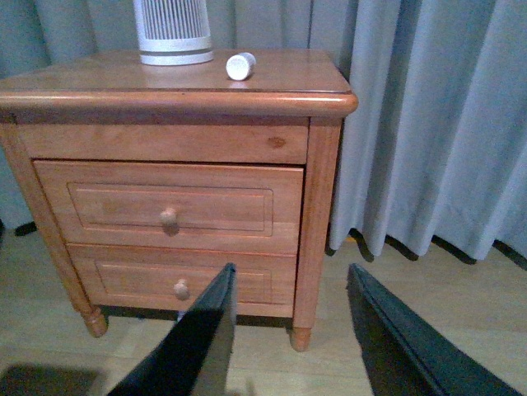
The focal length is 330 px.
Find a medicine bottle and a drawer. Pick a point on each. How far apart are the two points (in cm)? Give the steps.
Medicine bottle: at (240, 65), depth ≈ 41.6 cm
Drawer: at (108, 207), depth ≈ 49.4 cm
Offset in the image plane ≈ 27.5 cm
Depth offset = 49.4 - 41.6 = 7.8 cm
Total distance = sqrt(offset in the image plane^2 + depth offset^2) = sqrt(27.5^2 + 7.8^2) = 28.6 cm
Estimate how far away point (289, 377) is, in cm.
61.7
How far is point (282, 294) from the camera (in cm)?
57.1
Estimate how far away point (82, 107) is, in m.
0.400
